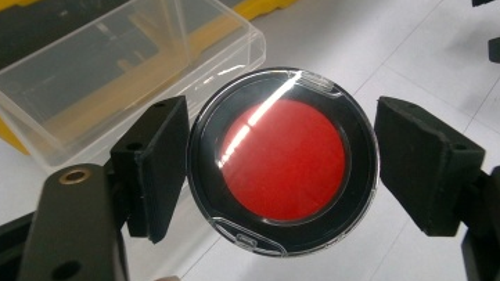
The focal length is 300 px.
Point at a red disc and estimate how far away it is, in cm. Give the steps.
Position in the image: (280, 162)
Opposite edges: (239, 117), (327, 204)
Apparent size = √((327 - 239)² + (204 - 117)²) = 124 px
True size ≈ 3.7 cm
Depth = focal length · true size / apparent size = 300 · 3.7 / 124 = 9.0 cm
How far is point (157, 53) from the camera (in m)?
0.211
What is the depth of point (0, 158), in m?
0.230
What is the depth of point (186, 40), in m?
0.226
